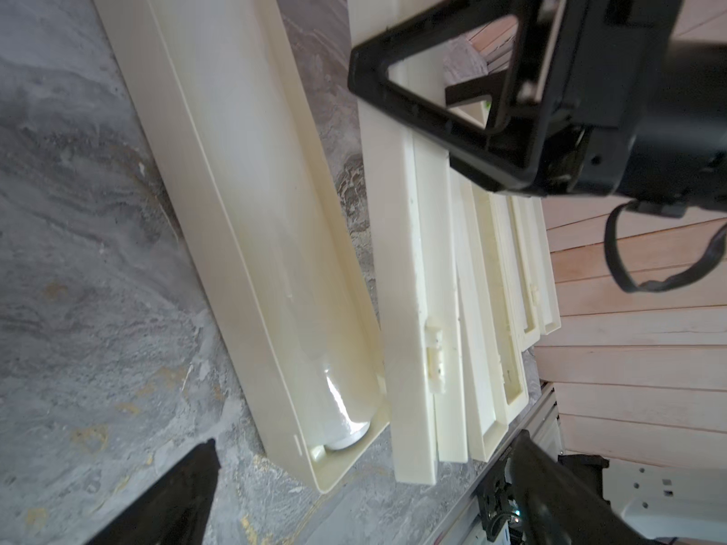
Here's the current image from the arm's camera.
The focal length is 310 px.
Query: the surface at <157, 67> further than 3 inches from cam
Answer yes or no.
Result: Yes
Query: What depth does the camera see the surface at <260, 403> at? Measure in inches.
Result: About 8 inches
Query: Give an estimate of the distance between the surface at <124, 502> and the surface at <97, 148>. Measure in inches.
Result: About 7 inches
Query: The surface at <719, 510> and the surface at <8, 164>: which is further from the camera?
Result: The surface at <719, 510>
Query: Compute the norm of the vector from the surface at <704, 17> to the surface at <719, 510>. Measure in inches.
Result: About 28 inches
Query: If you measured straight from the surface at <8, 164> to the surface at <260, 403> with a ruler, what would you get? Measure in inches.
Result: About 7 inches
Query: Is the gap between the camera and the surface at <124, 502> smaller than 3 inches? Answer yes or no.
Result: No
